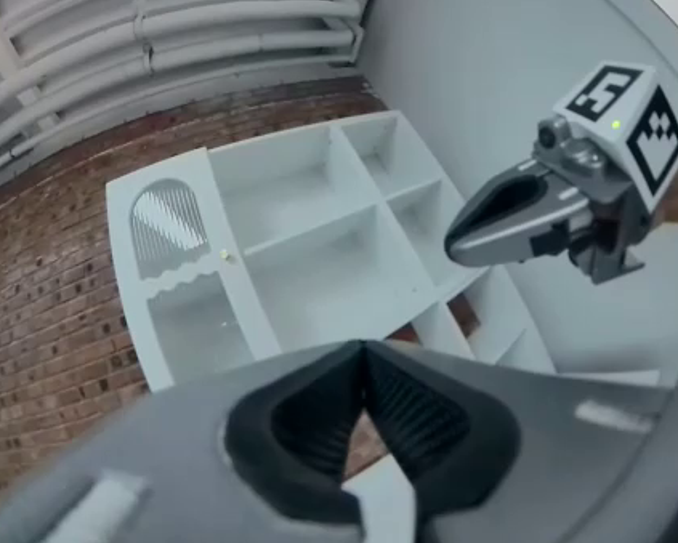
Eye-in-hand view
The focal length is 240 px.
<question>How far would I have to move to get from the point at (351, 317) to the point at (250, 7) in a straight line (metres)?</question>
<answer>Around 1.269 m.</answer>
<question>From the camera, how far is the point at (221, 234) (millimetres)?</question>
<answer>Its depth is about 539 mm.</answer>
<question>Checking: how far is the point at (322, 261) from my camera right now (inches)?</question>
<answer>Close to 33.4 in.</answer>
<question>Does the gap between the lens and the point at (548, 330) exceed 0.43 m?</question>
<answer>Yes</answer>
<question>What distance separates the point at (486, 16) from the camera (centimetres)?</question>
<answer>That's 48.5 cm.</answer>
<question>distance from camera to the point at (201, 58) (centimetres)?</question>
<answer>Looks like 69.5 cm.</answer>
